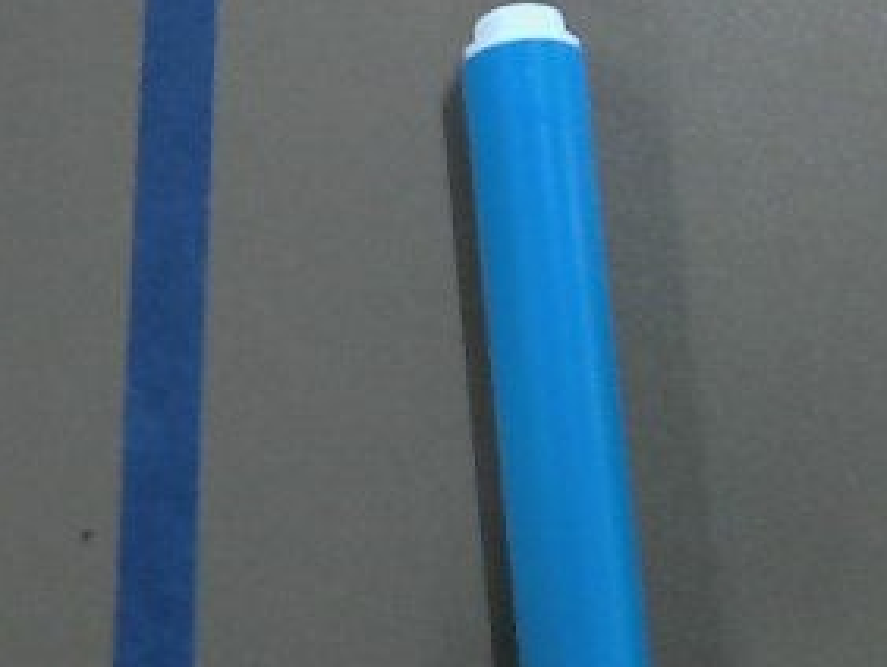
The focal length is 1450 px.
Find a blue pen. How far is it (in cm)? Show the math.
Pixel: (577, 596)
Edge pixels: (502, 469), (624, 457)
Size in pixels = √((624 - 502)² + (469 - 457)²) = 123 px
Real size ≈ 1.5 cm
Distance = focal length × real size / size in pixels = 1450 × 1.5 / 123 = 17.7 cm
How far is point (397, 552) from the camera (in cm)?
18.4
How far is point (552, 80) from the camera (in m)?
0.182
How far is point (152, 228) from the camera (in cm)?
19.3
